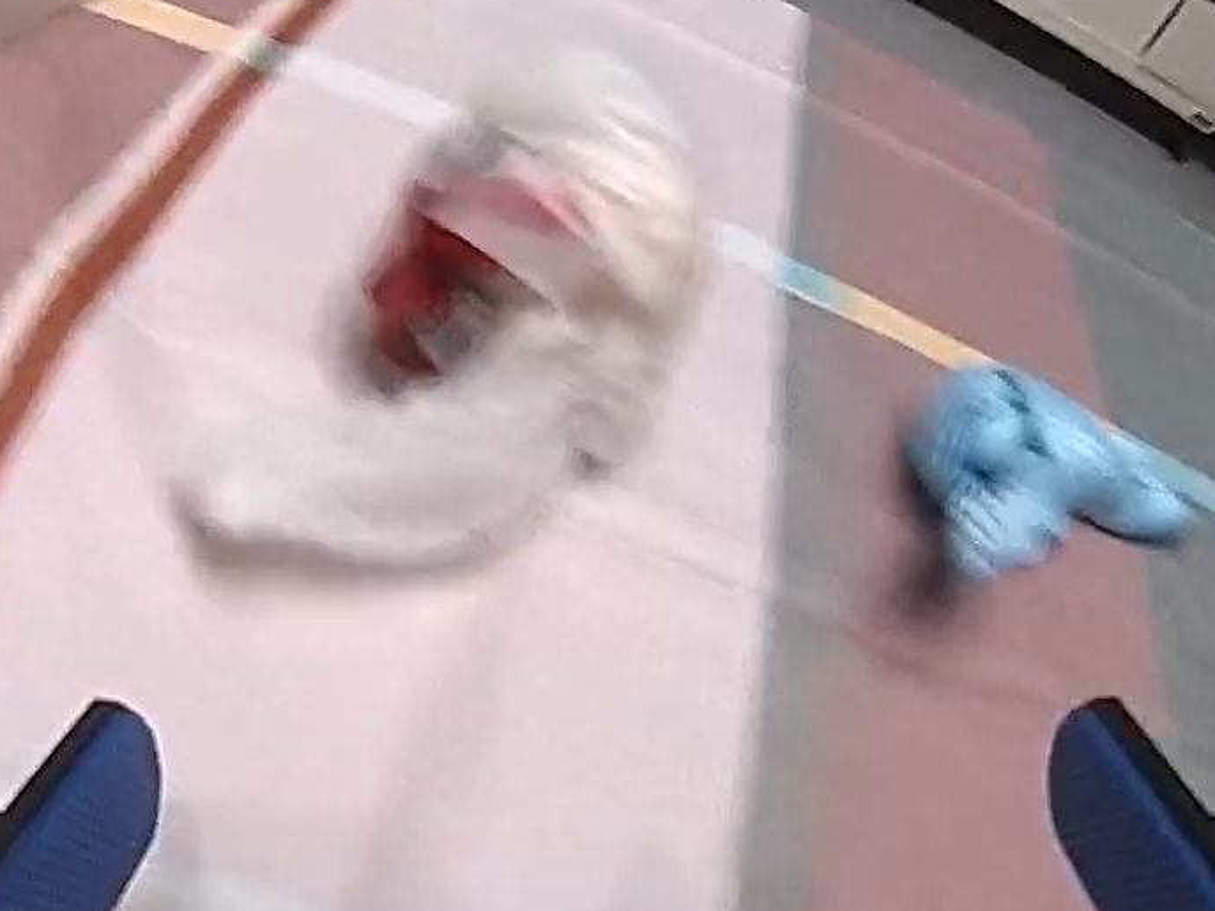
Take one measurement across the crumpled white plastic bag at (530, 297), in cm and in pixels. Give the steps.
Physical size ≈ 10.2 cm
Edges: (331, 561), (669, 114)
Apparent size = √((669 − 331)² + (561 − 114)²) = 560 px
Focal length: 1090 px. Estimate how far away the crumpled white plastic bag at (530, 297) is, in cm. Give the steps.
Distance from the camera = focal length × physical size / apparent size = 1090 × 10.2 / 560 = 19.9 cm
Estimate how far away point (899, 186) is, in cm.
36.1
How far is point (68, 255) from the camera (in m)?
0.20
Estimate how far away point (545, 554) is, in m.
0.21
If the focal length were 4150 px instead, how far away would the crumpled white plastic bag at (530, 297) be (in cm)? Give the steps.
Distance from the camera = focal length × physical size / apparent size = 4150 × 10.2 / 560 = 75.6 cm
